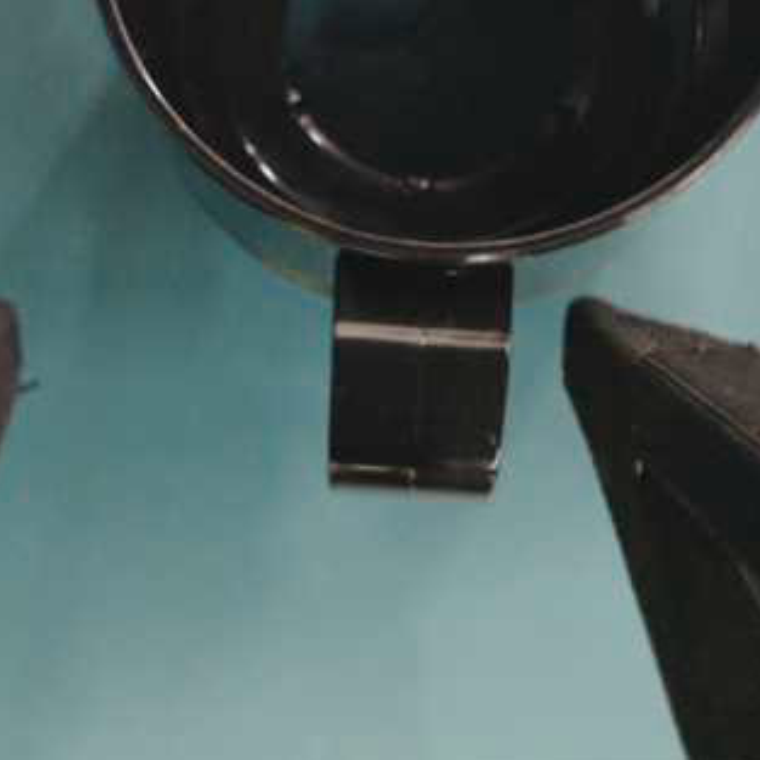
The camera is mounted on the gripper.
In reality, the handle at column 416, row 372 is 0.7 in wide.
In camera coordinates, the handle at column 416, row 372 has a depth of 5.7 in.
